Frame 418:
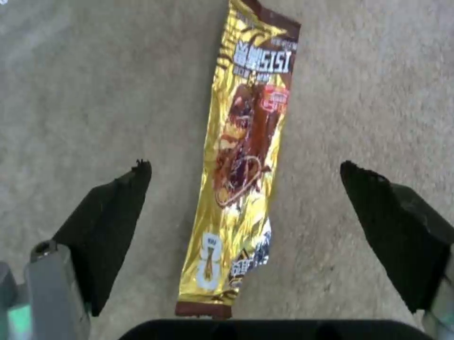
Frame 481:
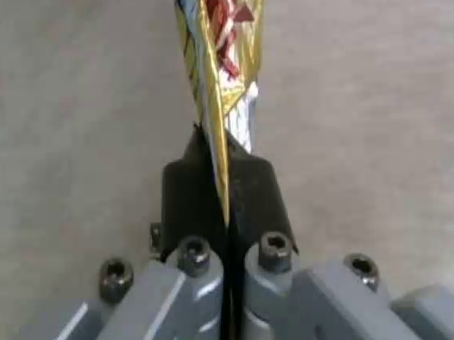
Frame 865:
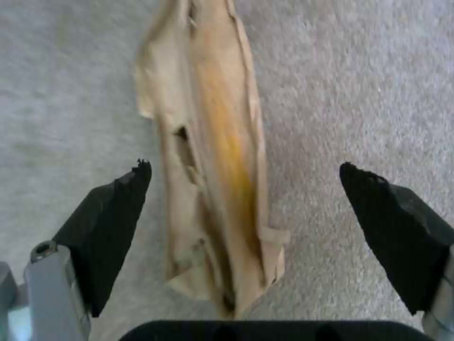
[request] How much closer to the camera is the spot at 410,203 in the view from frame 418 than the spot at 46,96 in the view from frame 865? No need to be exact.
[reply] 8 centimetres
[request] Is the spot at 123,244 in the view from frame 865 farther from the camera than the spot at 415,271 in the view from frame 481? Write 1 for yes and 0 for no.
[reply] 0
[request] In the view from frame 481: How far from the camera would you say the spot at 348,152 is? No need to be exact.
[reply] roughly 21 centimetres
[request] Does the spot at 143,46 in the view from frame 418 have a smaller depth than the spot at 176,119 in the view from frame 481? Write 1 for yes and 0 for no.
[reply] 0
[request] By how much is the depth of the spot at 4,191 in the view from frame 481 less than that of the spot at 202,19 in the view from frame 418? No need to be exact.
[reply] 7 centimetres
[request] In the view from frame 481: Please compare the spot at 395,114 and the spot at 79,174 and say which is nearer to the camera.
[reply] the spot at 79,174
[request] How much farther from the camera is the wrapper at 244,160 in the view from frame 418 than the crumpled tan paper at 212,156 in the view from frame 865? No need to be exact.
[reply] 6 centimetres
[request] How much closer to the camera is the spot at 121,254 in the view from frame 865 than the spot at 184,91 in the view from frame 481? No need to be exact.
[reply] 9 centimetres
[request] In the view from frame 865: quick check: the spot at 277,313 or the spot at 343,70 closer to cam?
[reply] the spot at 277,313
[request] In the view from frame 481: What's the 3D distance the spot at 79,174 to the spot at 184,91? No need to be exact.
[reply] roughly 6 centimetres
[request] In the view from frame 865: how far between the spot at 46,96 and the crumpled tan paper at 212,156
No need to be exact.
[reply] roughly 13 centimetres
